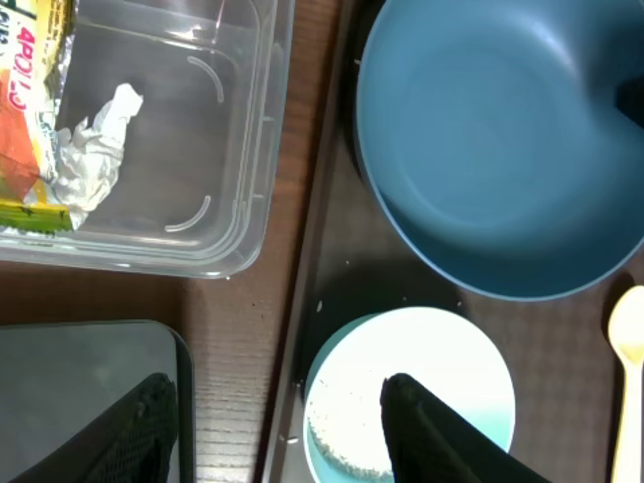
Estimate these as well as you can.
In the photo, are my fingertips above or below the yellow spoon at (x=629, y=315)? Below.
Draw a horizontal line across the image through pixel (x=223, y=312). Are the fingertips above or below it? Below.
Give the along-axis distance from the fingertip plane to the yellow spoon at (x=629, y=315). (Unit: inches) 6.9
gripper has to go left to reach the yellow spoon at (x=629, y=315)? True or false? False.
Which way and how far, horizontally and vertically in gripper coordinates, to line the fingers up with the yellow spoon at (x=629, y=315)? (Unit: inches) right: 9.6, down: 4.1
